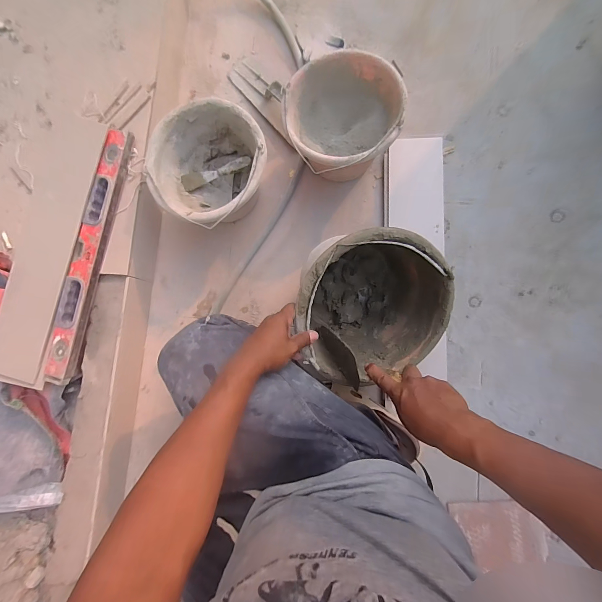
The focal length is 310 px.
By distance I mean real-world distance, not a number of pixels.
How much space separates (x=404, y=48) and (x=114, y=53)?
27.63 inches

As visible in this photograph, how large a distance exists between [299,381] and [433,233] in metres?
0.451

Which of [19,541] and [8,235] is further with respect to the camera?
[19,541]

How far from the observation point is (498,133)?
0.689 meters

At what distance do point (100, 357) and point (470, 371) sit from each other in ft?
2.712

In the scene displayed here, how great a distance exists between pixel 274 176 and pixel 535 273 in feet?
2.087

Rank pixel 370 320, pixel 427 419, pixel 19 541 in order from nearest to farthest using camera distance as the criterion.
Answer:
pixel 427 419
pixel 370 320
pixel 19 541

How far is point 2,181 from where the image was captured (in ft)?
2.425

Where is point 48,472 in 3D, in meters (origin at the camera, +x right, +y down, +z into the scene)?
(-0.605, 0.412, 0.733)

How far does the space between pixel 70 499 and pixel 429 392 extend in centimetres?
78.9

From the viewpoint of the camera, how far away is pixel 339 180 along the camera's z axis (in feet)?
2.392

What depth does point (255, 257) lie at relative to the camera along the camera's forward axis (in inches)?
29.42

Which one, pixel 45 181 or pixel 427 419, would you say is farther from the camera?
pixel 45 181

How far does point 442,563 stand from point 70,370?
75.2cm

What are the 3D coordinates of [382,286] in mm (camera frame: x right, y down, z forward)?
(172, -30, 645)

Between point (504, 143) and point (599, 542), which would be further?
point (504, 143)

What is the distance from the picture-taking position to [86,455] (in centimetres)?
66.7

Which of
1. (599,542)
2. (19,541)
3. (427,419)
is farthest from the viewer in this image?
(19,541)

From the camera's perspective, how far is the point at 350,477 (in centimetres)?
37.2

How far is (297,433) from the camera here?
376 mm

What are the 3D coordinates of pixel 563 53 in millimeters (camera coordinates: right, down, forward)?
(589, -557, 687)

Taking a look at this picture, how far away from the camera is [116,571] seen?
0.237 m

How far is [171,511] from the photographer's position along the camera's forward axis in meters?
0.285
